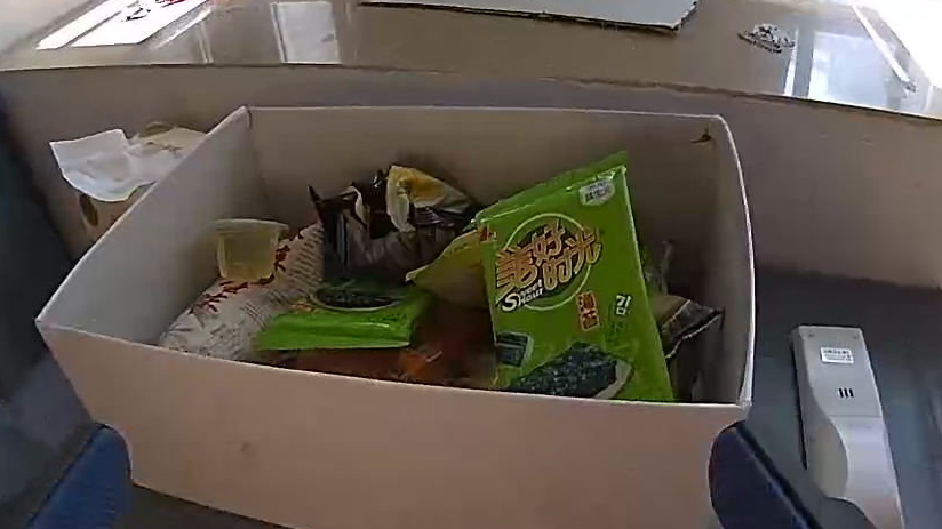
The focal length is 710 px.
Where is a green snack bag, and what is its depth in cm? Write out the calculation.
Location: (345, 315)
Endpoints: (275, 317), (423, 312)
Size in the image = √((423 − 275)² + (317 − 312)²) = 148 px
True size ≈ 7.5 cm
Distance = focal length × true size / size in the image = 710 × 7.5 / 148 = 36.0 cm
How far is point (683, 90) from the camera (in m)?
0.389
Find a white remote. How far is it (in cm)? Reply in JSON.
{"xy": [840, 408], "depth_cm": 29.7}
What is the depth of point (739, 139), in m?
0.387
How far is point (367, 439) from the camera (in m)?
0.249
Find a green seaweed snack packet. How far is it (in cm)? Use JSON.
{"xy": [561, 258], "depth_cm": 29.3}
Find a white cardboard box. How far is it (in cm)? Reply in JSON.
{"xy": [422, 471], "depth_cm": 25.2}
